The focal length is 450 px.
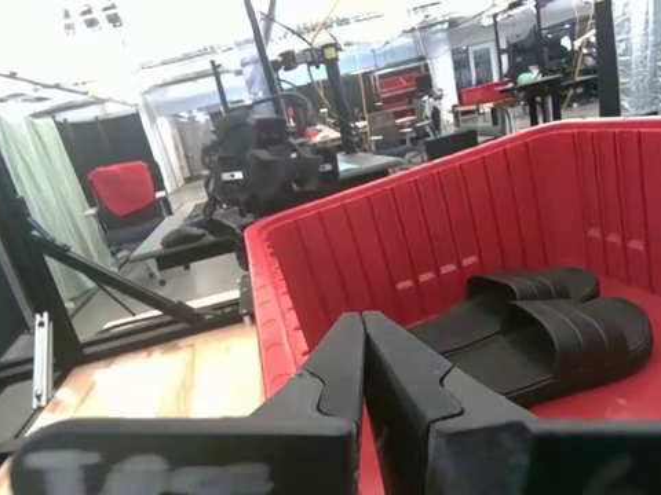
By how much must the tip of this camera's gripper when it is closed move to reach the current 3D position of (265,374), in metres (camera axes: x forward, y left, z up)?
(0.102, 0.039, -0.042)

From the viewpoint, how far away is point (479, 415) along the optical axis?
5.8 cm

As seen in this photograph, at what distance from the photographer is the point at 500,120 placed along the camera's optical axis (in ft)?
16.65

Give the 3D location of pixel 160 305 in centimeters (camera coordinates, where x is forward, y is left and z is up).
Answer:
(76.2, 29.5, -10.1)

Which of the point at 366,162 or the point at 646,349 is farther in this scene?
the point at 366,162

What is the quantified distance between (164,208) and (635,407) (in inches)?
189.39

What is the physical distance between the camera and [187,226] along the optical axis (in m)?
1.28

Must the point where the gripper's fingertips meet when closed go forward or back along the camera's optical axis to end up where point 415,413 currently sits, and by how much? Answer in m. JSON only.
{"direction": "back", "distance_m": 0.044}

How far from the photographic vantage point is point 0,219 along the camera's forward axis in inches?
26.64

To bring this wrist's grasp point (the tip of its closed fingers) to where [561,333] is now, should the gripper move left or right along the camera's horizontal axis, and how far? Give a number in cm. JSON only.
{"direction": "right", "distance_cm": 20.5}

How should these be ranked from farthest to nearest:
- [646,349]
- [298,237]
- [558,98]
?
1. [558,98]
2. [298,237]
3. [646,349]

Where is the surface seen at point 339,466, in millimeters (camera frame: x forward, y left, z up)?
(36, -1, -18)

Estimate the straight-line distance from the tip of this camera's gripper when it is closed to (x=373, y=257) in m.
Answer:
0.48

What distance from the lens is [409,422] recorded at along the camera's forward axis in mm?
68

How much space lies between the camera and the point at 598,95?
4936 mm

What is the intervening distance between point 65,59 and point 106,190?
5.037ft

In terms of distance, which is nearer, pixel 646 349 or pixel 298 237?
pixel 646 349

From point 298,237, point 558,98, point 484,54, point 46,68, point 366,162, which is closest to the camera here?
point 298,237

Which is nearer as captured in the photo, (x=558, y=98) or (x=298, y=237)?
(x=298, y=237)

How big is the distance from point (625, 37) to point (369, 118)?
2.81 meters

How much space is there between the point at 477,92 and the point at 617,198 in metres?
5.19

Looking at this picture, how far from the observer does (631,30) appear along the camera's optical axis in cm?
470.7

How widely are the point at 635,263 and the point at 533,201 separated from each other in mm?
145

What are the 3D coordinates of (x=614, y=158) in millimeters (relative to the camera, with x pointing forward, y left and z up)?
(530, -334, 105)

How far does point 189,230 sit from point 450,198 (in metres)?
0.85

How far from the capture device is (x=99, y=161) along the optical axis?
4.72 meters

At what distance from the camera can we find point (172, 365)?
0.69 metres
